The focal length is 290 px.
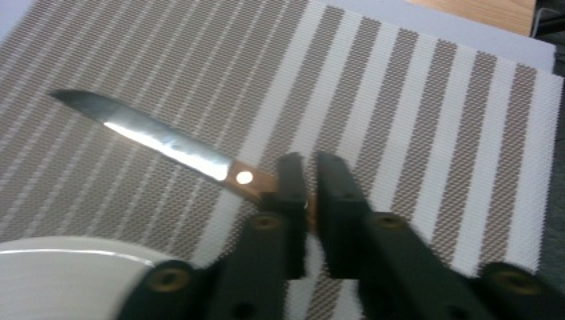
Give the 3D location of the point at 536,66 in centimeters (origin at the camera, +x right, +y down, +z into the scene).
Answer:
(14.5, -5.4, 16.3)

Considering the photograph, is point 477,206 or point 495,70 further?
point 495,70

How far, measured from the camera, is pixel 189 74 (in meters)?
0.157

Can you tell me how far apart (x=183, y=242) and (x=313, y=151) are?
0.076 m

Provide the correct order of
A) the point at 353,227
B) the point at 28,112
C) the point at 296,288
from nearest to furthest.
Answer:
the point at 353,227
the point at 296,288
the point at 28,112

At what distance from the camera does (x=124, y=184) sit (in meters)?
0.140

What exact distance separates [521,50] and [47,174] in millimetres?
265

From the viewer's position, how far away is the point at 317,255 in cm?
12.6

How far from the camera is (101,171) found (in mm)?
142

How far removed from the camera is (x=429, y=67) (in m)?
0.161

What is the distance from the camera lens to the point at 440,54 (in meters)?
0.164

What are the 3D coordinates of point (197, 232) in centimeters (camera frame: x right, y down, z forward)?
(-3.9, 3.3, 13.4)

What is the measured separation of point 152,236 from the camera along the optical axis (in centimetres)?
13.3

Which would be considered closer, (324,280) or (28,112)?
(324,280)

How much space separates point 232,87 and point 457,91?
0.403ft

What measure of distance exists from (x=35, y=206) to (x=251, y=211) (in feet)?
0.338

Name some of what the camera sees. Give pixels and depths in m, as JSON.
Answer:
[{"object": "handle", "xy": [249, 180], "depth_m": 0.135}, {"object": "steel blade", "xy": [156, 140], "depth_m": 0.146}]

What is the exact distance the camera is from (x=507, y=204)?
0.140 m
